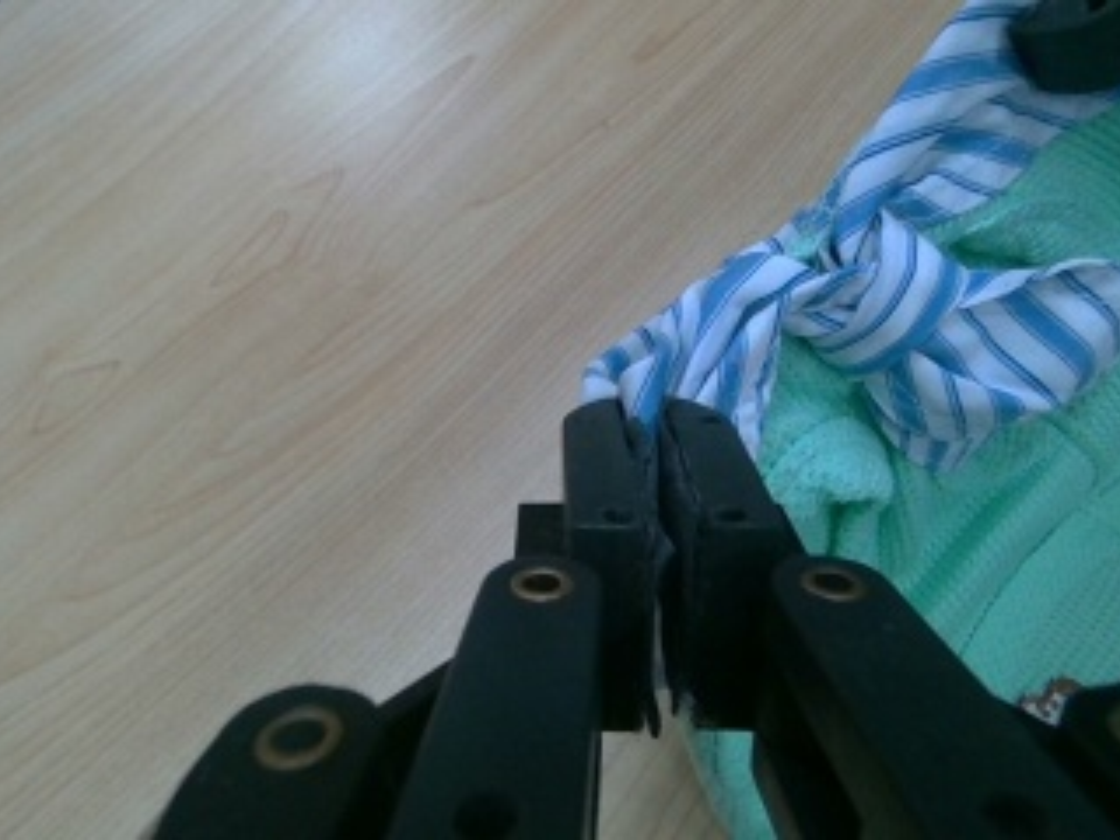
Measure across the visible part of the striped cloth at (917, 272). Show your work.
True size ≈ 4.4 cm
Endpoints: (834, 185), (1047, 408)
Size in pixels = √((1047 − 834)² + (408 − 185)²) = 308 px
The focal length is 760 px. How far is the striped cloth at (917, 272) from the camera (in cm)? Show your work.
Depth = focal length × true size ÷ size in pixels = 760 × 4.4 ÷ 308 = 10.9 cm
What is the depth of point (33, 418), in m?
0.231
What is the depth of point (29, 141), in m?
0.281
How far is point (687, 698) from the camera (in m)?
0.081
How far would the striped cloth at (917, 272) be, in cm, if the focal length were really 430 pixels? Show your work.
Depth = focal length × true size ÷ size in pixels = 430 × 4.4 ÷ 308 = 6.1 cm
